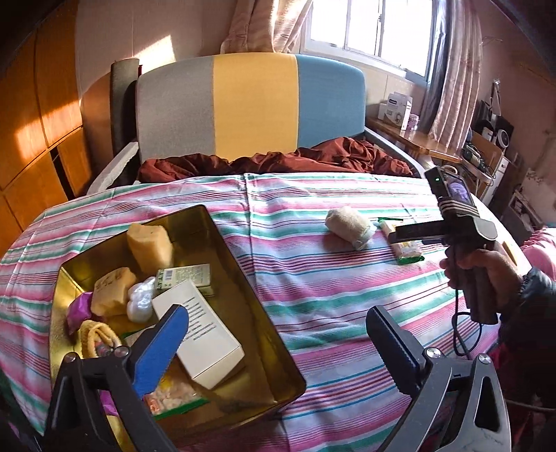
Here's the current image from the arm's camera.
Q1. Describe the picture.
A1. A bed with a striped cover holds an open bin of assorted items and a few loose objects, with gripper jaws in the foreground and a hand holding another gripper device on the right.

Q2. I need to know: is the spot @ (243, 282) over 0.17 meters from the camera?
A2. yes

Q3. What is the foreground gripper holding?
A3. Nothing, its jaws are open

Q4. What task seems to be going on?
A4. Small items on a bed seem to be getting gathered into or taken out of a storage bin using handheld grippers.

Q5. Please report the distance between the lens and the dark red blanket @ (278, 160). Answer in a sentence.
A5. It's about 0.483 meters away.

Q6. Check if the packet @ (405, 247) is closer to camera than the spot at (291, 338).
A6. no

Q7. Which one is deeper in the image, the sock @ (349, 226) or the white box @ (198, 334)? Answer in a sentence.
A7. My answer is the sock.

